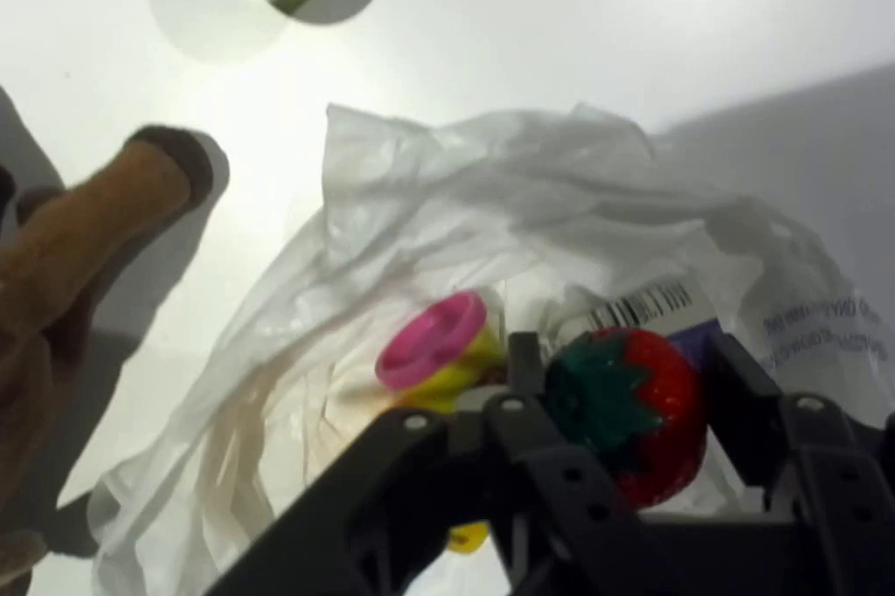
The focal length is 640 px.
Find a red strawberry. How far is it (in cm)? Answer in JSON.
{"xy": [627, 411], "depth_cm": 14.7}
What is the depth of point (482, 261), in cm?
26.7
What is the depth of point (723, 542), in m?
0.091
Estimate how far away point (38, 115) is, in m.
0.255
